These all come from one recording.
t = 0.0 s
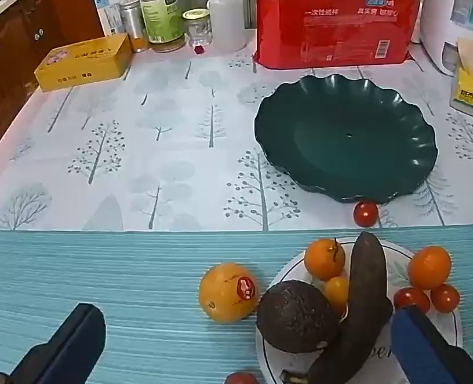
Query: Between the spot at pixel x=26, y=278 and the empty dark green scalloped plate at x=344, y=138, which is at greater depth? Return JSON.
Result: {"estimate": "empty dark green scalloped plate at x=344, y=138"}
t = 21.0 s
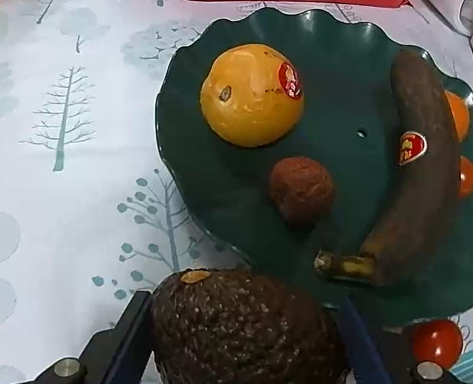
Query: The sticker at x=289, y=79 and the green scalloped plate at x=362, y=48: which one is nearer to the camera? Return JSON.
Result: {"estimate": "sticker"}
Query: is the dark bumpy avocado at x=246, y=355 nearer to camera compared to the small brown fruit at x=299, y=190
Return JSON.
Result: {"estimate": true}
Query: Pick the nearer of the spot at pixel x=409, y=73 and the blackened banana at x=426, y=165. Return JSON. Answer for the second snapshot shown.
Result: {"estimate": "blackened banana at x=426, y=165"}
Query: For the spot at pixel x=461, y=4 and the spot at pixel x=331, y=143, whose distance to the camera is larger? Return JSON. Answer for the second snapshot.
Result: {"estimate": "spot at pixel x=461, y=4"}
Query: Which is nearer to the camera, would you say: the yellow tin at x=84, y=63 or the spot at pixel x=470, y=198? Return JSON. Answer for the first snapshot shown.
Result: {"estimate": "spot at pixel x=470, y=198"}
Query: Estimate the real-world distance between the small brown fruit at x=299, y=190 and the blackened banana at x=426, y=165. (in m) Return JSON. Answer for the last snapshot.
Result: {"estimate_m": 0.07}
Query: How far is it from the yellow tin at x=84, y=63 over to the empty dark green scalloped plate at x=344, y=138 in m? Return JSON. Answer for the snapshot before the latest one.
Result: {"estimate_m": 0.47}
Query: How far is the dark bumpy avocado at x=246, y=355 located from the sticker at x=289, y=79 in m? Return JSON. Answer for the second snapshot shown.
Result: {"estimate_m": 0.13}
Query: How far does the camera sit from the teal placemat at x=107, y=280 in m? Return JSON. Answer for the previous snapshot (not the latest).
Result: {"estimate_m": 0.35}
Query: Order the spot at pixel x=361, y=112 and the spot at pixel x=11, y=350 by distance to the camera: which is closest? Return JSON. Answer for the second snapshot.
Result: {"estimate": "spot at pixel x=11, y=350"}
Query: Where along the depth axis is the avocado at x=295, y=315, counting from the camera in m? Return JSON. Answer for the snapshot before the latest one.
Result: {"estimate_m": 0.26}
